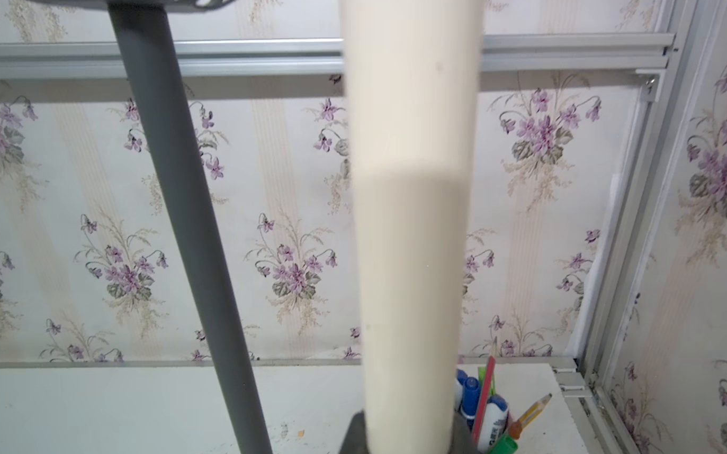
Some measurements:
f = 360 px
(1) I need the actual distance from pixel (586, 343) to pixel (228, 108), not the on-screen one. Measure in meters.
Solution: Around 0.589 m.
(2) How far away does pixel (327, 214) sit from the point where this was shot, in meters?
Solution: Around 0.502 m.
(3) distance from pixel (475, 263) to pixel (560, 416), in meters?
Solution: Around 0.210 m.
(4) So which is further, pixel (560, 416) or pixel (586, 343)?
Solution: Pixel (586, 343).
